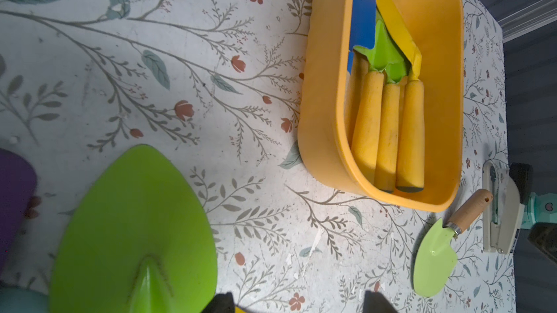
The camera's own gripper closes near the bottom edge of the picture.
how far left-right is the shallow yellow-orange plastic storage box at (426, 0) relative to the hand
right 14.8 cm

How much approach distance remains between the fingertips and the shallow yellow-orange plastic storage box at (426, 0)?
about 24.2 cm

